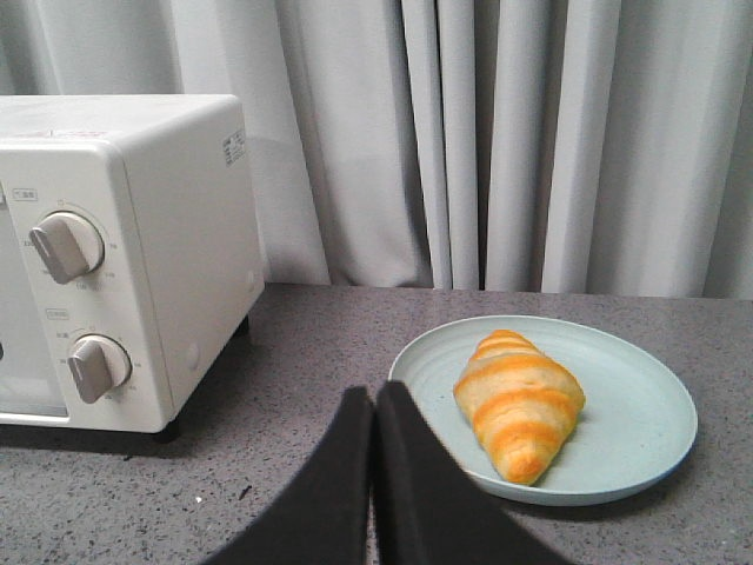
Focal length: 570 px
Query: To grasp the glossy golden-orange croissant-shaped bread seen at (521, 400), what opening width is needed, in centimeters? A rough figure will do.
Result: around 8 cm
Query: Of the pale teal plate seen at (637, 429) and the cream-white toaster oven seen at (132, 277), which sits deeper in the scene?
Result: the pale teal plate
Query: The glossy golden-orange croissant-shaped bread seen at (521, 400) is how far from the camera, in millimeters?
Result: around 365 mm
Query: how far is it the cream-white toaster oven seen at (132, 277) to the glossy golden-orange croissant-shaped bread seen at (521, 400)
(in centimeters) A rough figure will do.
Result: around 25 cm
